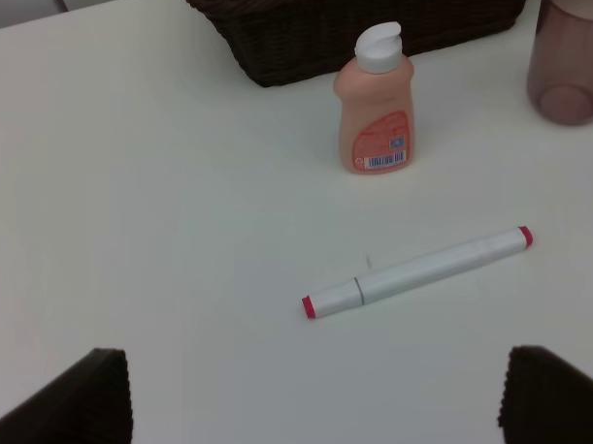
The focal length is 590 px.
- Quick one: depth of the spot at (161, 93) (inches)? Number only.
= 20.4
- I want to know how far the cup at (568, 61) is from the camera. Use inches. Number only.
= 15.9
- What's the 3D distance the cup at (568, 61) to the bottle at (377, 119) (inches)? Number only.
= 5.3
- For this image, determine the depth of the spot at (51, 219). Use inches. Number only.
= 17.7
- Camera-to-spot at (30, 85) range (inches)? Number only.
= 21.3
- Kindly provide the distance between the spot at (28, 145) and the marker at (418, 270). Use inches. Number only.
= 13.3
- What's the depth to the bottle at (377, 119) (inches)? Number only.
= 15.8
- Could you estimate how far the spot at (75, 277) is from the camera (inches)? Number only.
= 16.5
